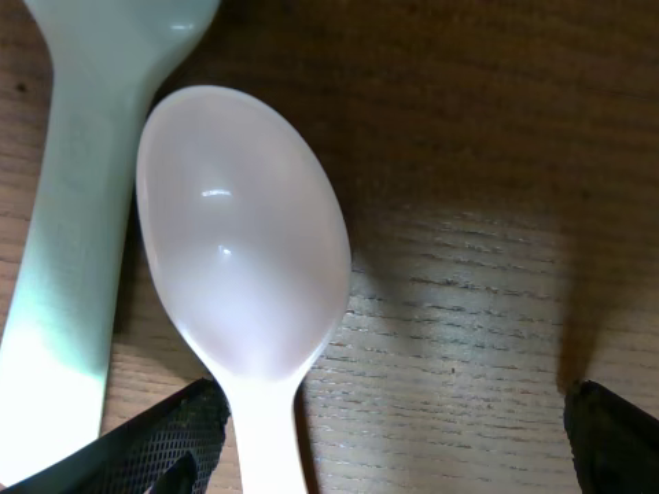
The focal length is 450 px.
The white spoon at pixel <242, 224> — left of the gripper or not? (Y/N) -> Y.
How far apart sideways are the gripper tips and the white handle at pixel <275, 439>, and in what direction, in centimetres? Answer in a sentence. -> I need to move sideways to line up with the white handle at pixel <275, 439>, and the move is 2.5 cm to the left.
